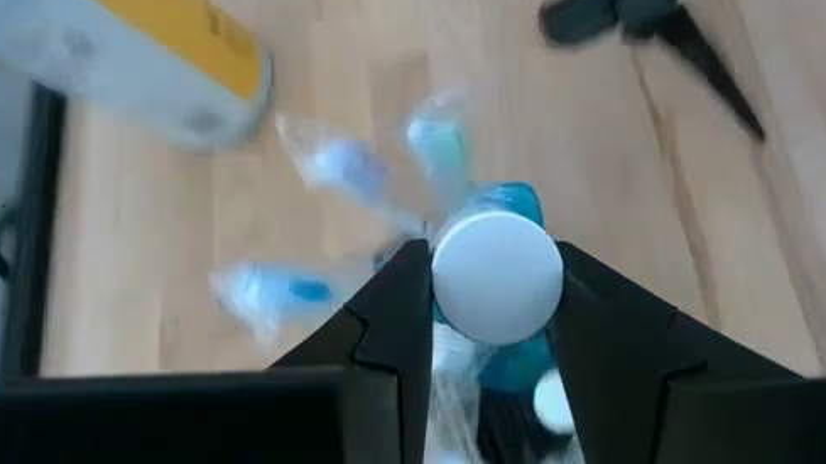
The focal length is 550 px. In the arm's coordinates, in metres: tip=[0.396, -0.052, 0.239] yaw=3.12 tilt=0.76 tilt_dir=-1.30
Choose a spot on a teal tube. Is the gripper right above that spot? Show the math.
Teal tube: at (492, 272)
Spot straight below the gripper: (492, 260)
Gap right in the picture ≈ 0.003 m
Gap up in the picture ≈ -0.006 m
Picture right, in the arm's axes = (cos(yaw), sin(yaw)) = (cos(3.12), sin(3.12)) = (-1.000, 0.022)
Picture up, in the arm's axes = (-sin(yaw), cos(yaw)) = (-0.022, -1.000)
Move = gap right × picture right + gap up × picture up = 0.003 × (-1.000, 0.022) + (-0.006) × (-0.022, -1.000) = (-0.003, 0.006) m
New position = tip + move = (0.396, -0.052) + (-0.003, 0.006) = (0.393, -0.046) m
Distance to move = √((-0.003)² + 0.006²) = 0.007 m
Lined up (within 0.02 m)? 0.007 < 0.02, so yes
